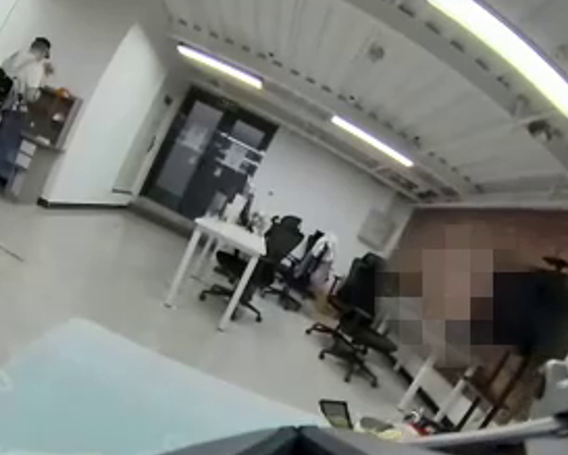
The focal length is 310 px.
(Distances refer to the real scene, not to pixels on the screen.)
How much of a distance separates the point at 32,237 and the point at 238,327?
1.978 meters

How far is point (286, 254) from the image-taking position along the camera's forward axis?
3.087 metres

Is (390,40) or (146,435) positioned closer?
(146,435)

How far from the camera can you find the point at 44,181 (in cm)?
309.3

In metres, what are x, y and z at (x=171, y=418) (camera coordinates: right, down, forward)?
(-0.189, 0.309, 0.438)

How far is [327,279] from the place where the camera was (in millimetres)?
4207

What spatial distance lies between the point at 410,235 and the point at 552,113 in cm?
314.5

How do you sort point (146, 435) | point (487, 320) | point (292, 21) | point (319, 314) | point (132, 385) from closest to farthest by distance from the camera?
point (146, 435)
point (132, 385)
point (487, 320)
point (292, 21)
point (319, 314)

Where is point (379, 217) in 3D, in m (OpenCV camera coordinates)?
(1.496, -0.184, 4.820)

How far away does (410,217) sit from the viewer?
4.909 metres

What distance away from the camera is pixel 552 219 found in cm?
262.0

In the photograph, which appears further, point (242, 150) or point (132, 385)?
point (242, 150)

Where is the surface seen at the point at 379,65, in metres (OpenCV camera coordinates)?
(0.944, -1.660, 2.994)

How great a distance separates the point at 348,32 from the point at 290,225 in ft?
6.412

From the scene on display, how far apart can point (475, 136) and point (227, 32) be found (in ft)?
10.299

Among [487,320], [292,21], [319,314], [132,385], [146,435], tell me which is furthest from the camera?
[319,314]

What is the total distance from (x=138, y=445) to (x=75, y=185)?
13.439ft

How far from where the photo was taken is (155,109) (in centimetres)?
473.1

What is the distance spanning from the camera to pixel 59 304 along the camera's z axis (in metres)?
1.659

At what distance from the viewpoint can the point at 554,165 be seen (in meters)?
2.609

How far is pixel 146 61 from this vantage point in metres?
3.861

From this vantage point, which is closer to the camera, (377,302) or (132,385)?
(132,385)

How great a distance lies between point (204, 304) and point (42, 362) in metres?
2.516
